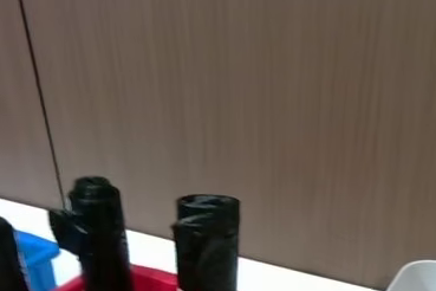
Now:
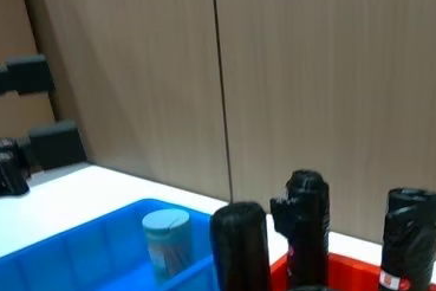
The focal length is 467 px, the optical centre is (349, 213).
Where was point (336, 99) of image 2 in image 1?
[163, 97]
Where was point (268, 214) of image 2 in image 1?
hidden
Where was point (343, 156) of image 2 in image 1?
[177, 159]
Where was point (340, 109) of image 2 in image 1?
[169, 107]
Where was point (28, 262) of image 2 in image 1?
out of view
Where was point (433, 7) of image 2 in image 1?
out of view
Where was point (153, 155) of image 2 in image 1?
out of view
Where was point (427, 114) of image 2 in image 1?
[257, 112]
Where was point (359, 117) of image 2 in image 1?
[189, 116]
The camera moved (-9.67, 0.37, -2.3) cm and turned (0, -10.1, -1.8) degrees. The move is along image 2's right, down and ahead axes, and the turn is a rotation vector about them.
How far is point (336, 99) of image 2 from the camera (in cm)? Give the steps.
In image 1: (163, 97)
Lens distortion: small
Without the rotation = (163, 97) rotated by (0, 10.1, 1.8) degrees = (256, 99)
Parallax in x = 256 - 336 = -80 px
Pixels from centre = 256 - 349 = -93 px
Depth = (focal length * move right - pixels from centre * move ahead) / parallax = (467 * (-9.67) - (-93) * (-2.3)) / (-80) = (-4515.89 - 213.9) / (-80) = -4729.79 / (-80) = 59.1 cm
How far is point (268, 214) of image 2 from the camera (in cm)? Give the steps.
In image 1: hidden, so can't triangulate
Depth ≈ 71.2 cm
